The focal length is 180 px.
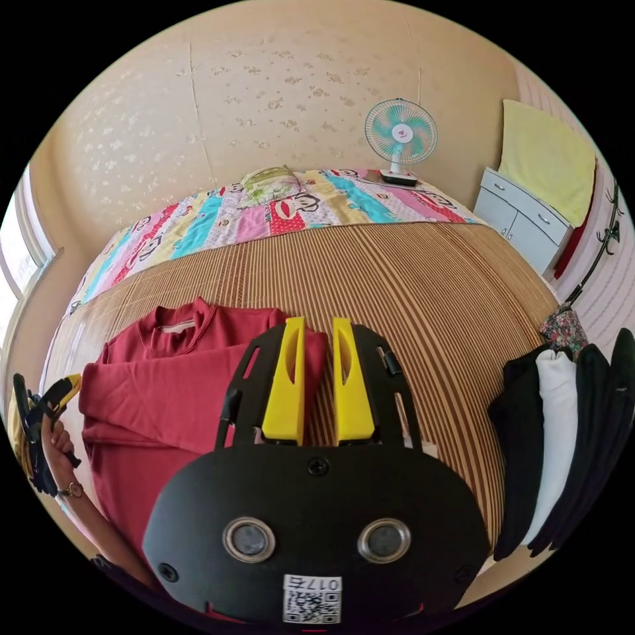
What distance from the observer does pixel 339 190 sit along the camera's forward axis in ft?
2.576

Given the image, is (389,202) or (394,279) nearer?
(394,279)

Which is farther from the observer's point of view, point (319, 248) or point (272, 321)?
point (319, 248)

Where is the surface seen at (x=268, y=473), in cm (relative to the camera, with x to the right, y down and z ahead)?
(-1.4, 4.4, 4.3)

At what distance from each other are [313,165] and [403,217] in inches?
34.24

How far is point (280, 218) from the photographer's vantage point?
63.3 centimetres

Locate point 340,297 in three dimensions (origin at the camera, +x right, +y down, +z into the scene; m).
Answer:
(0.049, -0.052, 0.377)

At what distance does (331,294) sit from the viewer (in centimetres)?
38.3

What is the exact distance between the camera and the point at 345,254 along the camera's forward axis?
461mm

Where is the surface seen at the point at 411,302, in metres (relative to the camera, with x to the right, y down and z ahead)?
(0.203, -0.043, 0.361)

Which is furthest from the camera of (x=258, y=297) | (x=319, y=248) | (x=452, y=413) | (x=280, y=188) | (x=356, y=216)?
(x=280, y=188)

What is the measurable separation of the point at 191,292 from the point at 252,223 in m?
0.391

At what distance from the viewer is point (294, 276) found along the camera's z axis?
424mm

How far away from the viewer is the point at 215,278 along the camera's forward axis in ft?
1.441

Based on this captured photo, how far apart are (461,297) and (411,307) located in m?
0.160

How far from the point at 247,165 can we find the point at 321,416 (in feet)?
4.715

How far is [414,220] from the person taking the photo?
581 mm

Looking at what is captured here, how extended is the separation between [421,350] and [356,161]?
139.6cm

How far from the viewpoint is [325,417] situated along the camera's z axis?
0.804ft

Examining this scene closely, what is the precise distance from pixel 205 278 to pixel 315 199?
565 mm

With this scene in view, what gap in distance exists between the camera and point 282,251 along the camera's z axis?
1.589 ft

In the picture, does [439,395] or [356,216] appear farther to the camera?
[356,216]

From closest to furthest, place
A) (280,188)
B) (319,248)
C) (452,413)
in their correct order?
1. (452,413)
2. (319,248)
3. (280,188)
